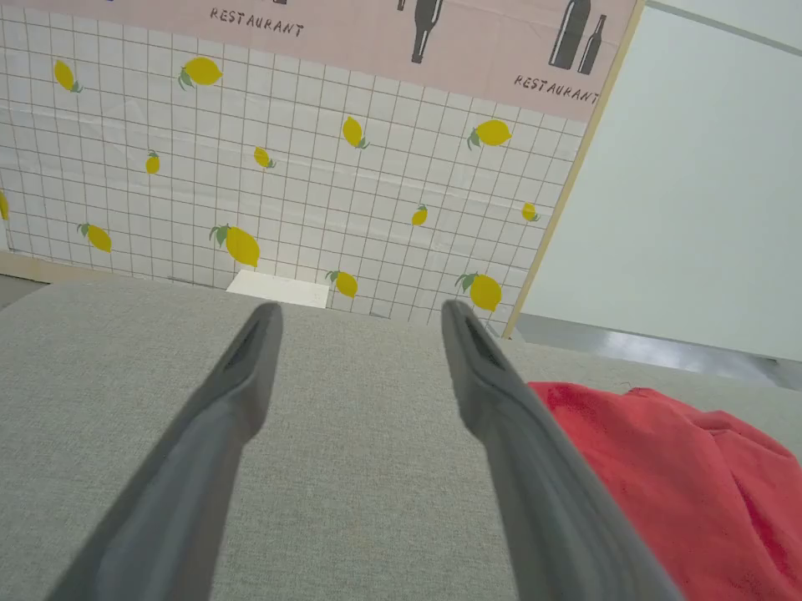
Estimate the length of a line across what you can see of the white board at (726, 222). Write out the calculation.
True size: about 80.6 cm
Endpoints: (687, 340), (784, 52)
Size in the image = sqrt((784 - 687)^2 + (340 - 52)^2) = 304 px
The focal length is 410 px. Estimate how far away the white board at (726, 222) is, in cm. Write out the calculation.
Depth = focal length * true size / size in the image = 410 * 80.6 / 304 = 108.7 cm
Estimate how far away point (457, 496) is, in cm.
26.7
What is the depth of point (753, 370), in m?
1.309
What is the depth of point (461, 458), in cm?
29.8
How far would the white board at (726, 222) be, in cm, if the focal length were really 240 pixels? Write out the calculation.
Depth = focal length * true size / size in the image = 240 * 80.6 / 304 = 63.6 cm
